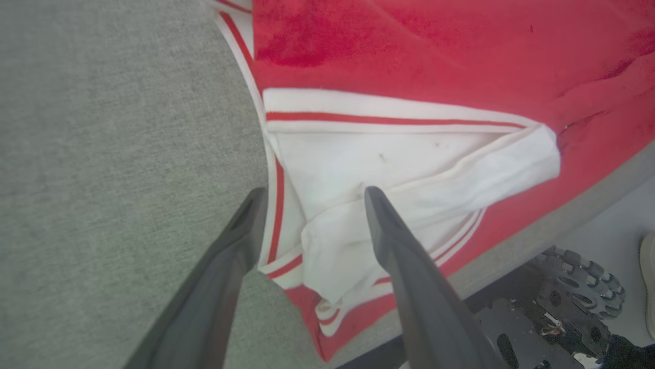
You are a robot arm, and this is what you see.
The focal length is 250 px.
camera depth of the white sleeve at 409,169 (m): 0.133
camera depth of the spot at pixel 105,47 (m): 0.120
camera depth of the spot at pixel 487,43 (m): 0.167
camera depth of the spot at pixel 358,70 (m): 0.130
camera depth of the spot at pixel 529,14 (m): 0.176
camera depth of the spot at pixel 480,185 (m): 0.130
